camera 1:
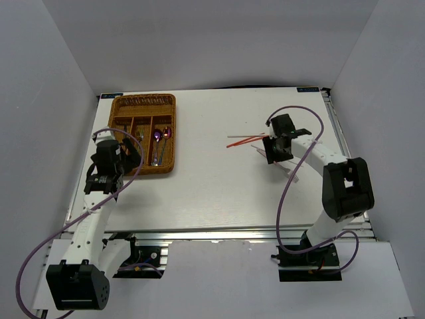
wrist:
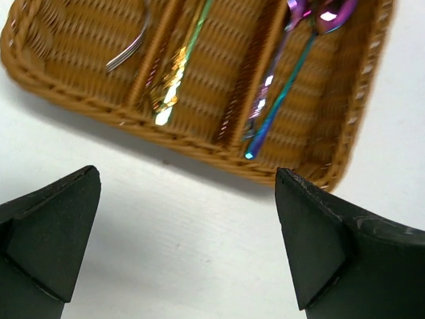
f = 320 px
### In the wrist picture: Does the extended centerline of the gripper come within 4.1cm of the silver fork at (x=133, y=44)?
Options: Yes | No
No

